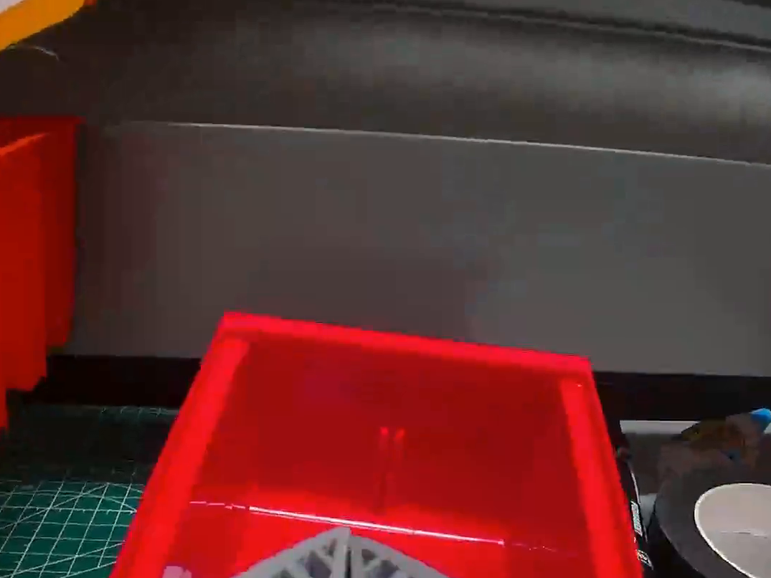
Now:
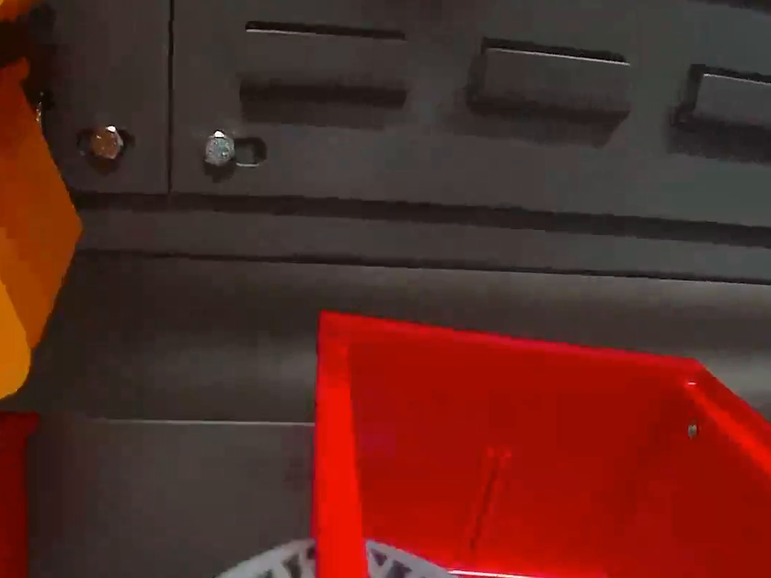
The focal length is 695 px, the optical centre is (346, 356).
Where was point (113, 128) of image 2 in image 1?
out of view
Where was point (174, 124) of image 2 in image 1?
out of view
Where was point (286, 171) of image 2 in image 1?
out of view
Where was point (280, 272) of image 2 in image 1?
[316, 6]
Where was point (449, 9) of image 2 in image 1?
out of view
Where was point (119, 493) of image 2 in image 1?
[161, 197]
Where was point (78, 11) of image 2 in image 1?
out of view
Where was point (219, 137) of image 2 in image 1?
out of view
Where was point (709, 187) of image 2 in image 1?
out of view
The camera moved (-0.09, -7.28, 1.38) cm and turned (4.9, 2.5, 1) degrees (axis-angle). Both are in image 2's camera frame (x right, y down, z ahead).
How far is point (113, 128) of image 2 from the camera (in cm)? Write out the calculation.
Same point in image 1: out of view, so can't triangulate
Depth by eye ≈ 20.7 cm
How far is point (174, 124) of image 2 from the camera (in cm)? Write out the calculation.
Same point in image 1: out of view, so can't triangulate
Depth by eye ≈ 21.0 cm
